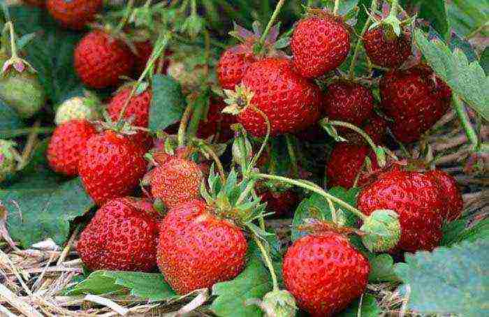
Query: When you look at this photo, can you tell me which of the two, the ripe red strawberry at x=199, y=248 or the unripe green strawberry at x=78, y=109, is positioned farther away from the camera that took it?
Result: The unripe green strawberry is farther.
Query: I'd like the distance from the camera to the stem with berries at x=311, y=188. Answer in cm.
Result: I'd say 40.3 cm.
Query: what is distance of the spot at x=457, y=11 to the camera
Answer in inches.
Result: About 22.2 in.
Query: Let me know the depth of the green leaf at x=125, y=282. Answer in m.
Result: Its depth is about 0.406 m.
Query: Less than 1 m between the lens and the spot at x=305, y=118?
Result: yes
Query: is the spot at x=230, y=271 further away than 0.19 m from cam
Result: yes
